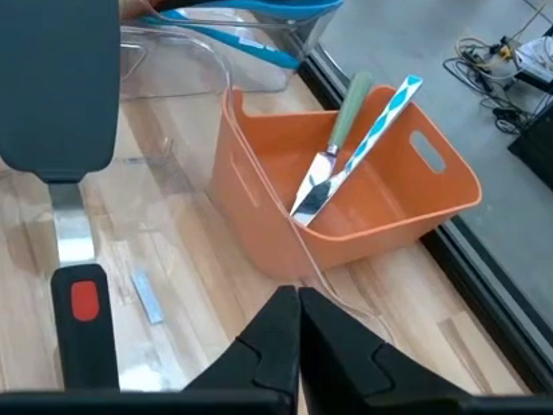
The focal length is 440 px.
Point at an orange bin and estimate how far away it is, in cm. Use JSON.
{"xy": [400, 194], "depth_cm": 42.4}
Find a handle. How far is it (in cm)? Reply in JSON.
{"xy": [79, 280], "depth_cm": 21.4}
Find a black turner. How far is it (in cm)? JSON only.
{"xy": [47, 30], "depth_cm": 23.6}
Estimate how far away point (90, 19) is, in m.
0.247
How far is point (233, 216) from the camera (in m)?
0.332
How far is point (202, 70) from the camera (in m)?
0.453
